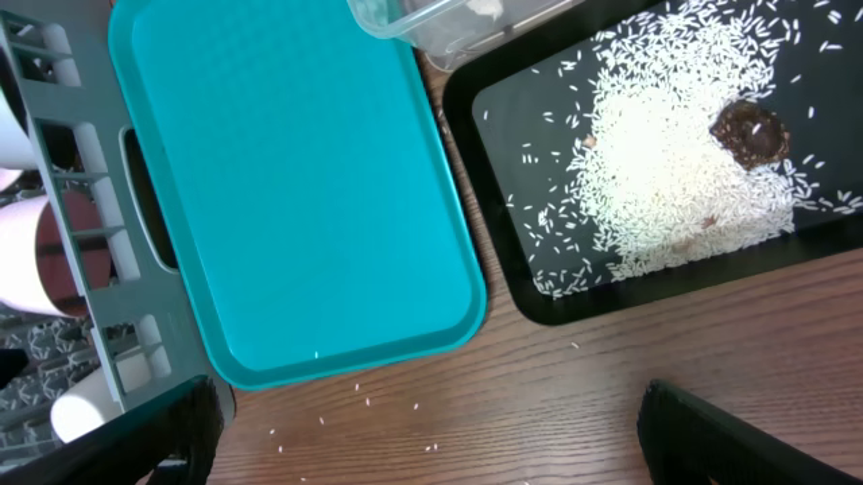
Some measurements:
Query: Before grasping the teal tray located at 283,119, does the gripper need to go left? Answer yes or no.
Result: yes
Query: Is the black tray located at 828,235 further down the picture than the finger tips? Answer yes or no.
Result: no
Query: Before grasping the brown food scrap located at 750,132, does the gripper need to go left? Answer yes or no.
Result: no
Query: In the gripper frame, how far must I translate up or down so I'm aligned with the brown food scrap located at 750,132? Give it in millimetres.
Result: 24 mm up
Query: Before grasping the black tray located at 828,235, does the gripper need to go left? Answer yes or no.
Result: no
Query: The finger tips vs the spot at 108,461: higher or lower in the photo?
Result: higher
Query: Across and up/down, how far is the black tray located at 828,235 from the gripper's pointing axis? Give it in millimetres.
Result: 234 mm right and 31 mm down
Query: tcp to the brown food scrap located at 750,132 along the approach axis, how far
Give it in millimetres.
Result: around 184 mm
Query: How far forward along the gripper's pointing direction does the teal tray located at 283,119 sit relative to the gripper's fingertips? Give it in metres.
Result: around 0.330 m
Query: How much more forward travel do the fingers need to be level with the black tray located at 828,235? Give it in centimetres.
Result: around 16.3 cm
